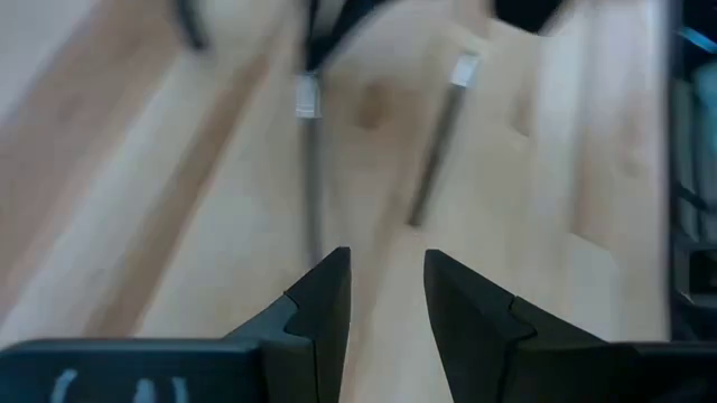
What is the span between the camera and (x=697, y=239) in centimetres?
27.3

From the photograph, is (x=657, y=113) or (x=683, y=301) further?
(x=657, y=113)

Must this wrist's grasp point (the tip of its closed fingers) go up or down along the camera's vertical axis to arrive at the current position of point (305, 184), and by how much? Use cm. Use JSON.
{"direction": "up", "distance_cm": 3.0}

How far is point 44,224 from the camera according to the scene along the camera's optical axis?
0.494ft

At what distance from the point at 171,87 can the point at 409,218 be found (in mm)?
143

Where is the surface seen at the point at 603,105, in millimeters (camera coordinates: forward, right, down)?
(294, 198, -81)

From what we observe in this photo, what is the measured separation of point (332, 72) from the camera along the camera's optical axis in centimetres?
21.7

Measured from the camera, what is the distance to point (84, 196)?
0.519 ft

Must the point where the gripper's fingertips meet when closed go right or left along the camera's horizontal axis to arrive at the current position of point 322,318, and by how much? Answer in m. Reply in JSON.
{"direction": "left", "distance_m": 0.017}

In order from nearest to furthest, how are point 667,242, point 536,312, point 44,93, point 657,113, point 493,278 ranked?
1. point 536,312
2. point 44,93
3. point 493,278
4. point 667,242
5. point 657,113

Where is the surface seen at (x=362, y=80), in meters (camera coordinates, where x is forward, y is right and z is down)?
(0.223, 0.001, -0.077)

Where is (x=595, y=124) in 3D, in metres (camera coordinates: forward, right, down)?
(0.285, 0.186, -0.064)

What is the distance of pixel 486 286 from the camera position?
0.080m

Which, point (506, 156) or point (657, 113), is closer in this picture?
point (506, 156)

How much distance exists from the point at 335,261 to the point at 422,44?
20.4cm

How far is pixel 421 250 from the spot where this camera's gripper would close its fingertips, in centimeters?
10.0

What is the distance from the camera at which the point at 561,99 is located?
0.280m

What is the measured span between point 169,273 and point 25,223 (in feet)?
0.196

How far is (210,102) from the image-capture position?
0.188 meters

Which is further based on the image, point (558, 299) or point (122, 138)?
point (558, 299)

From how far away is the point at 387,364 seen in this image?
18.3 cm

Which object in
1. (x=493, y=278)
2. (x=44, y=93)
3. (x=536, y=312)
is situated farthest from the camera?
(x=493, y=278)

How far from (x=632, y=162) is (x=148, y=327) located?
347mm

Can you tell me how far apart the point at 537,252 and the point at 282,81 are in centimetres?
18.9

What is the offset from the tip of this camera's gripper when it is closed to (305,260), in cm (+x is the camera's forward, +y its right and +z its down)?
(7.4, -3.8, 0.9)

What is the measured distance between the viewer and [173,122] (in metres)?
0.179

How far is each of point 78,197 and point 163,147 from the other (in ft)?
0.134
